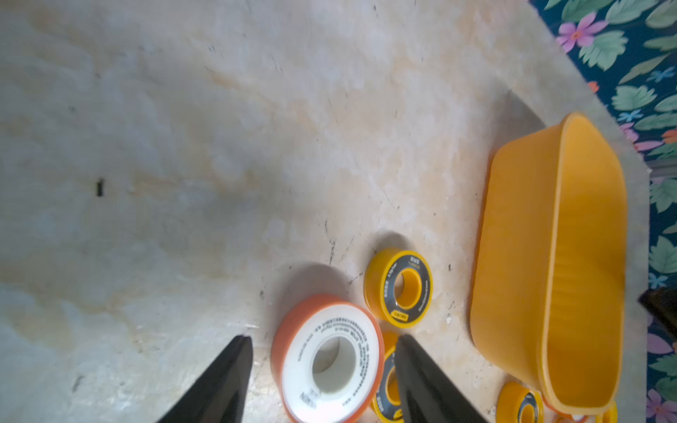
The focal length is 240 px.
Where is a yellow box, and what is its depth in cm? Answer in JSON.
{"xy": [546, 310], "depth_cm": 17.6}
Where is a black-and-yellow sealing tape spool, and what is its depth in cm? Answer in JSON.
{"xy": [386, 406], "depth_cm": 17.0}
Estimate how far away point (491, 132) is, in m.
0.271
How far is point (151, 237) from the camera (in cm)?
12.6
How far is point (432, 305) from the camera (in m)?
0.215
